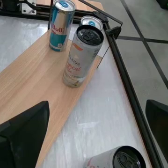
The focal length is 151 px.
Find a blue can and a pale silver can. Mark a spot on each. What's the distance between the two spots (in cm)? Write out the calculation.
Blue can: at (58, 25), depth ≈ 36.3 cm
Pale silver can: at (80, 56), depth ≈ 30.0 cm
Offset in the image plane ≈ 10.1 cm
Depth offset = 36.3 − 30.0 = 6.3 cm
Straight-line distance = √(offset in the image plane² + depth offset²) = √(10.1² + 6.3²) = 11.9 cm
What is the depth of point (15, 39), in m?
0.49
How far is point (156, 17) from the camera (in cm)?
296.1
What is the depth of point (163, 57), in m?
2.29
